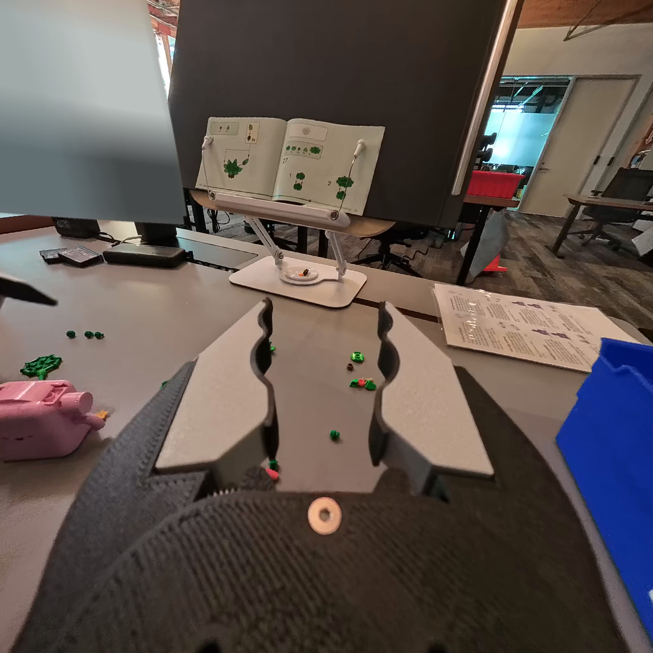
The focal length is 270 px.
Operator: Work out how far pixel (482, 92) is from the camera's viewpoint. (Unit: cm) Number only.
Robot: 28.4
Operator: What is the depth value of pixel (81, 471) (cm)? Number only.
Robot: 19.7
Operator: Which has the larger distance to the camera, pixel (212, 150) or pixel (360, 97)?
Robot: pixel (212, 150)
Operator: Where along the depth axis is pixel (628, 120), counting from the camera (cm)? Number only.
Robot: 461.6
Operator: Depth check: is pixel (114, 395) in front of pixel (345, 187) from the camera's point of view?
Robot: yes
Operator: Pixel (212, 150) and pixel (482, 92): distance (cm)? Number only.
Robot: 35.3
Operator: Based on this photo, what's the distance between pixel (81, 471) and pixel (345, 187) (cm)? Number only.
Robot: 36.6
